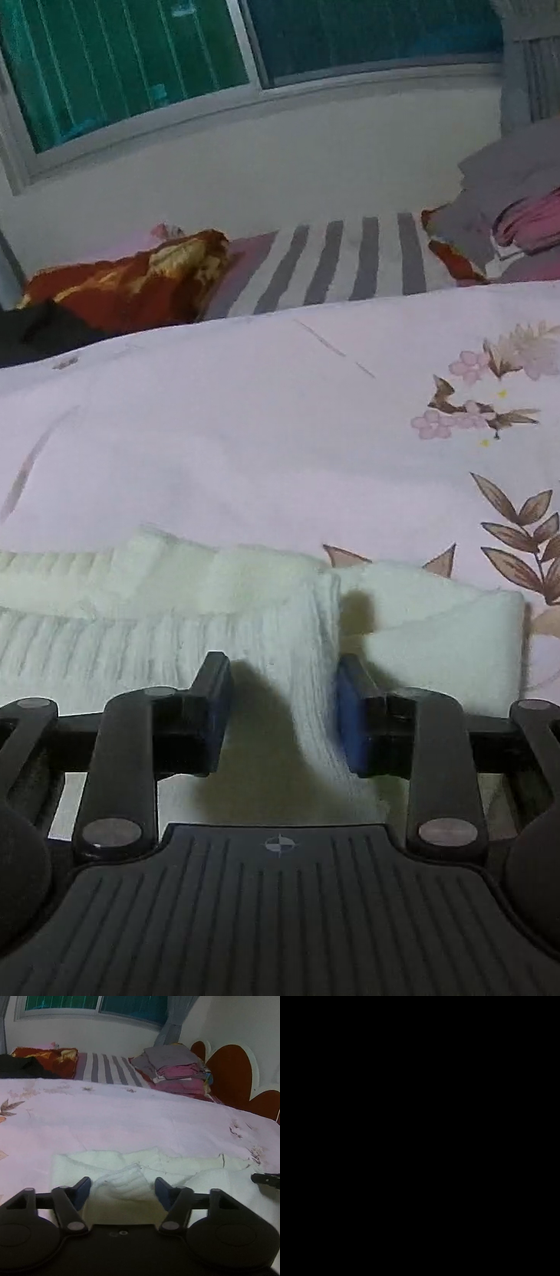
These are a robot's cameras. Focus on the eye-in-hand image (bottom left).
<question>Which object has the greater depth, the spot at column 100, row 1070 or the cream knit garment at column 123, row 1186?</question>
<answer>Looks like the spot at column 100, row 1070.</answer>
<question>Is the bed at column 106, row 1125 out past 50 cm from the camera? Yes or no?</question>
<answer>no</answer>
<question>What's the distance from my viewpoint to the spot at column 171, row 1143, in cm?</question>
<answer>Approximately 26.7 cm.</answer>
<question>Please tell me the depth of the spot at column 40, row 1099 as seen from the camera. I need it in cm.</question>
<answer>24.4 cm.</answer>
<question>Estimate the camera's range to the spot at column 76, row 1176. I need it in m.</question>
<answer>The depth is 0.168 m.</answer>
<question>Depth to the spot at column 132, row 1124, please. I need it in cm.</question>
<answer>It's 27.1 cm away.</answer>
